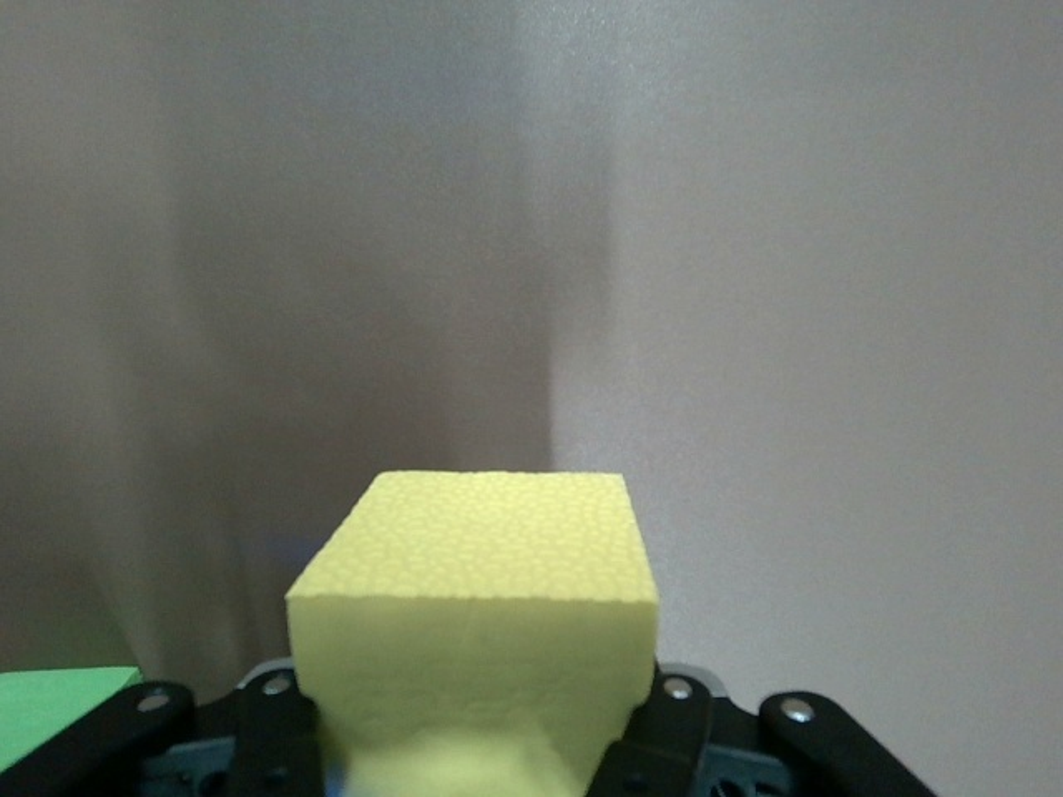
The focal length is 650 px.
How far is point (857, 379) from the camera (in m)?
0.235
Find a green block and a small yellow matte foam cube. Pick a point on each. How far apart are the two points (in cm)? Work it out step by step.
Green block: at (42, 701), depth ≈ 23.7 cm
Small yellow matte foam cube: at (474, 601), depth ≈ 10.1 cm
Difference across the image ≈ 19.0 cm
Depth difference = 23.7 − 10.1 = 13.6 cm
Distance = √(difference across the image² + depth difference²) = √(19.0² + 13.6²) = 23.4 cm
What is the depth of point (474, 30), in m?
0.205
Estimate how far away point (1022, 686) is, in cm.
26.7
